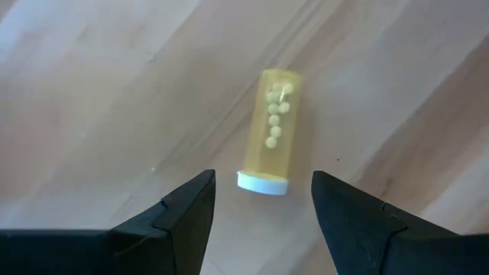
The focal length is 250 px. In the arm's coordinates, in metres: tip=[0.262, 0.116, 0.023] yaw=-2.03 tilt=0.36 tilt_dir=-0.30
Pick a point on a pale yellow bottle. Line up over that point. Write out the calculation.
Pale yellow bottle: pixel (263, 174)
Spot straight below the gripper: (267, 172)
Offset right in the image ≈ -0.002 m
Offset up in the image ≈ -0.001 m
Image right, in the arm's axes = (cos(yaw), sin(yaw)) = (cos(-2.03), sin(-2.03)) = (-0.443, -0.896)
Image up, in the arm's axes = (-sin(yaw), cos(yaw)) = (0.896, -0.443)
Move = offset right * image right + offset up * image up = -0.002 * (-0.443, -0.896) + (-0.001) * (0.896, -0.443) = (0.000, 0.002) m
Goal = tip + move = (0.262, 0.116) + (0.000, 0.002) = (0.262, 0.118) m
Distance to move = sqrt(0.000^2 + 0.002^2) = 0.002 m
Lined up to begin with (within 0.02 m)? 0.002 < 0.02, so yes
